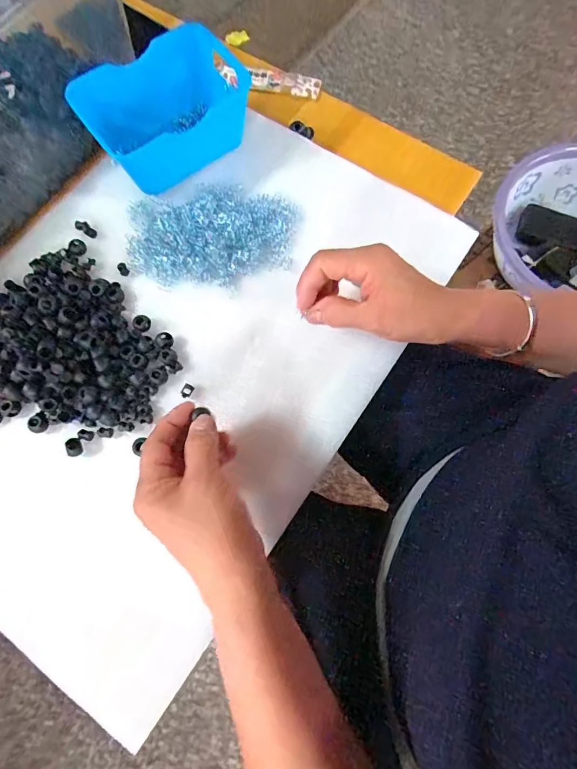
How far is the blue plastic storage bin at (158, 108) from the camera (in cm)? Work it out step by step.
Edge pixels: (101, 147), (240, 62)
Real size: about 15.6 cm
Size in pixels = sqrt((240 - 101)^2 + (147 - 62)^2) = 163 px
Focal length: about 400 px
Distance = focal length * real size / size in pixels = 400 * 15.6 / 163 = 38.3 cm
